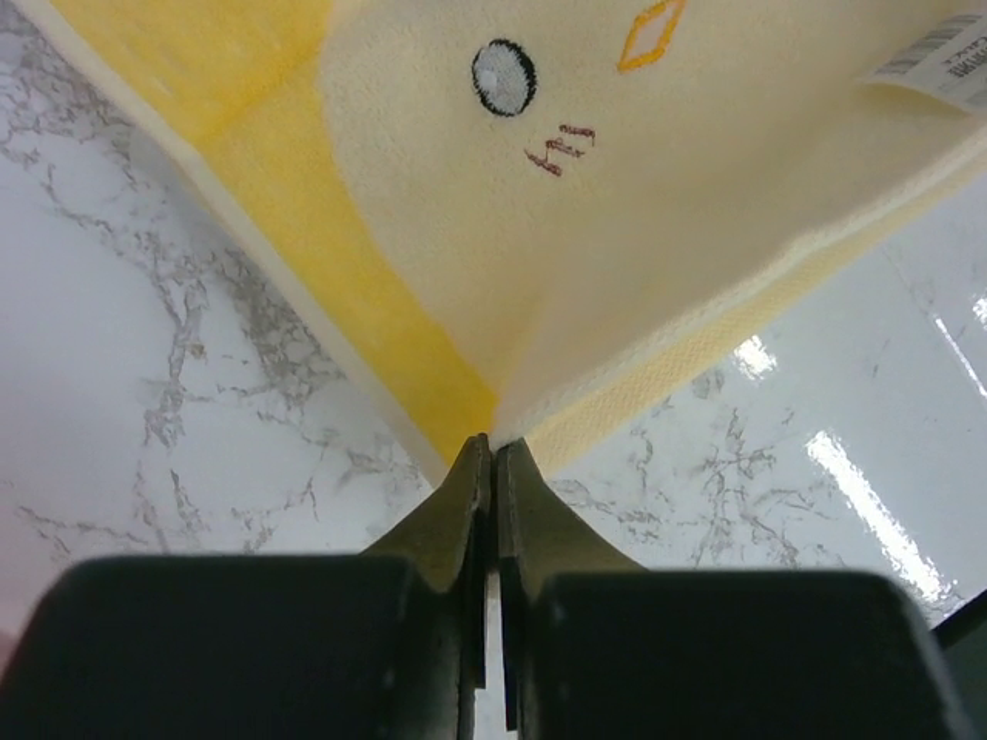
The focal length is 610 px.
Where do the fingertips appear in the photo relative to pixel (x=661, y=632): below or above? above
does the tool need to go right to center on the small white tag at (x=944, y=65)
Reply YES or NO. YES
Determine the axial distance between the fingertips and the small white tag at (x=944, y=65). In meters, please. about 0.089 m
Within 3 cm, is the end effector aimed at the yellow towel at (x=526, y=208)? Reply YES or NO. YES
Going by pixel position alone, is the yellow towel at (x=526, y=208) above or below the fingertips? above
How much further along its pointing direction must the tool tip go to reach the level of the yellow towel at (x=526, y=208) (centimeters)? about 7.8 cm
